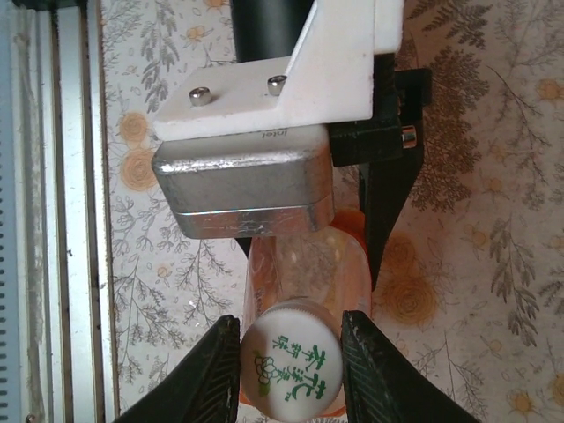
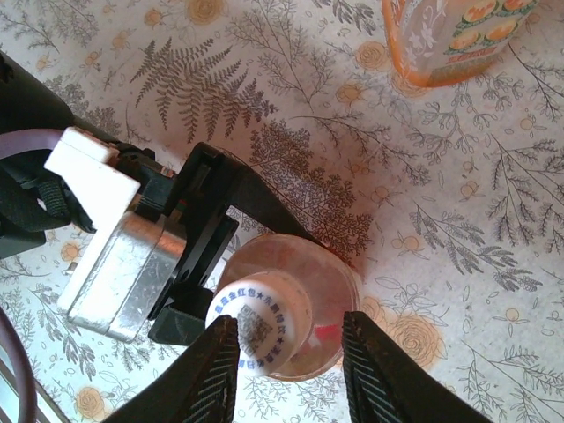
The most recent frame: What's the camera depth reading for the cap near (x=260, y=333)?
The depth is 101 mm.
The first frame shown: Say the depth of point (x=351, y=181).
The depth is 297 mm.
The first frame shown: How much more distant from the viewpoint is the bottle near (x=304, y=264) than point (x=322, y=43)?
Just about 75 mm.
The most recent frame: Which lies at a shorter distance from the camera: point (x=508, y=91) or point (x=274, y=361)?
Point (x=274, y=361) is the nearer one.
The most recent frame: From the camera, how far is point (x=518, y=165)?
Depth: 267 mm.
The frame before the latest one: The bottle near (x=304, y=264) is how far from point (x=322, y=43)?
roughly 98 mm
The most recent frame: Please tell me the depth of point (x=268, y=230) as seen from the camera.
It's 299 mm away.
